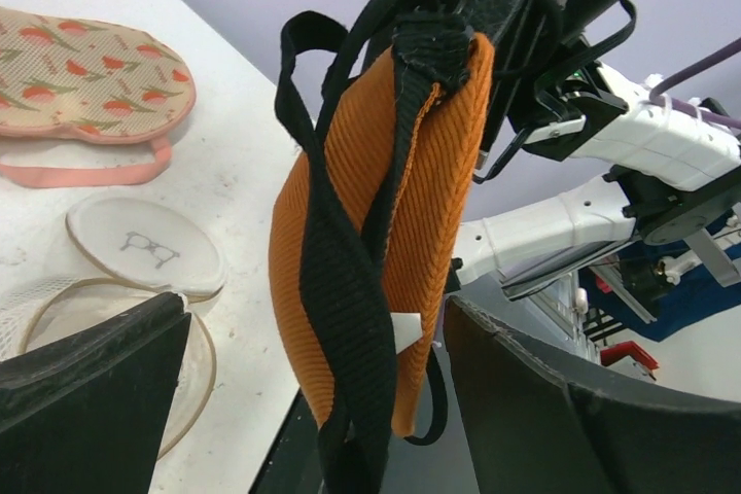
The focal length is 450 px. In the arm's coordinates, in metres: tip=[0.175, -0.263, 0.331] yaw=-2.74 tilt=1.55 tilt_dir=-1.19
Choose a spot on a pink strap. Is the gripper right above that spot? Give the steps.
Pink strap: at (40, 177)
Going straight down, the gripper lands at: (97, 469)
Offset right in the image ≈ -0.134 m
Offset up in the image ≈ 0.247 m
Image right, in the arm's axes = (cos(yaw), sin(yaw)) = (cos(-2.74), sin(-2.74)) = (-0.920, -0.391)
Image up, in the arm's axes = (-sin(yaw), cos(yaw)) = (0.391, -0.920)
Move = offset right × image right + offset up × image up = -0.134 × (-0.920, -0.391) + 0.247 × (0.391, -0.920) = (0.220, -0.175) m
New position = tip + move = (0.175, -0.263) + (0.220, -0.175) = (0.395, -0.438) m
Distance to move = √(0.220² + (-0.175)²) = 0.281 m
Lined up (within 0.02 m)? 0.281 ≥ 0.02, so no
